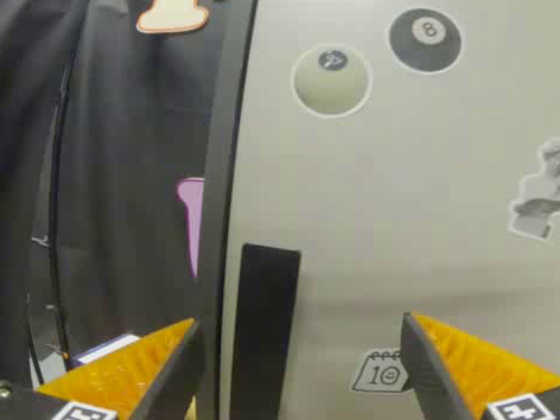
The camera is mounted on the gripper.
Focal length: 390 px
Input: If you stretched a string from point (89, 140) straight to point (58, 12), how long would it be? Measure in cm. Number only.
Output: 33.4
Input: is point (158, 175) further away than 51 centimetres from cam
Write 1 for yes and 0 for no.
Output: 1
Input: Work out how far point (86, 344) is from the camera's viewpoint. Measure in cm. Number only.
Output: 74.4
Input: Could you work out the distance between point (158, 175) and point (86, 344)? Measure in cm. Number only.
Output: 47.2
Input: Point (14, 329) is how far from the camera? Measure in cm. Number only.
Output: 67.1
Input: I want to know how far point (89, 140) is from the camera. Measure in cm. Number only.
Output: 70.2
